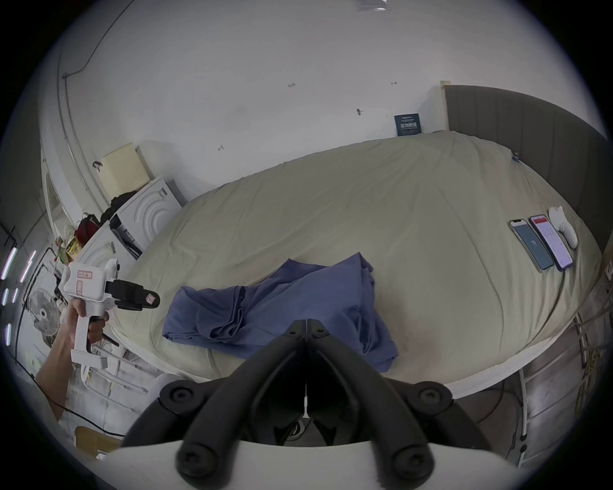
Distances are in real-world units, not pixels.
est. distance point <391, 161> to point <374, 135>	22.4 in.
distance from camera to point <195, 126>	39.0 in.
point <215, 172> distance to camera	49.3 in.
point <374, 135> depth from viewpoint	38.4 in.
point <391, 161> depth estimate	22.8 in.
